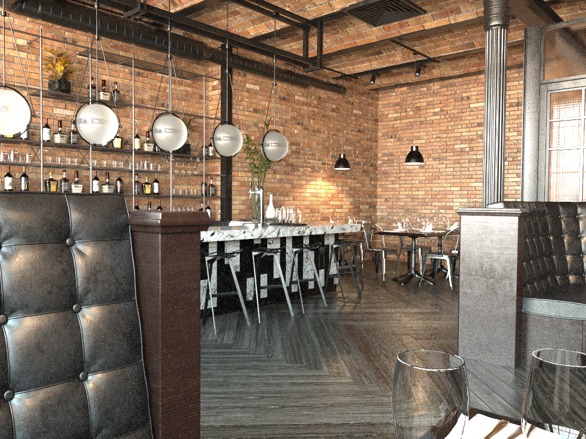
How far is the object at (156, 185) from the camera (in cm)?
690.5
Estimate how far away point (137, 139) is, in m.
6.62
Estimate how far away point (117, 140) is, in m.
6.40
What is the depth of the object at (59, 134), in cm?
589.3
